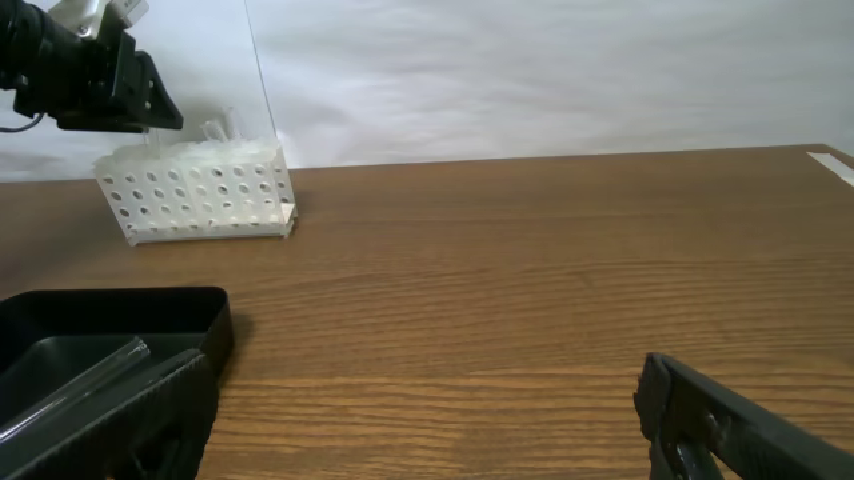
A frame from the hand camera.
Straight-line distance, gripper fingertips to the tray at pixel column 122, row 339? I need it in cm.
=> 35.3 centimetres
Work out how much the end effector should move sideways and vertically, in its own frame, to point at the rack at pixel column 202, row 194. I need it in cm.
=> left by 23.6 centimetres and down by 9.3 centimetres
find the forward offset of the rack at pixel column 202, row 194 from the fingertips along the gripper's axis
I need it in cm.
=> 34.2 centimetres
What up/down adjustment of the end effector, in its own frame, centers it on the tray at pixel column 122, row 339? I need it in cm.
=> down by 16.0 centimetres
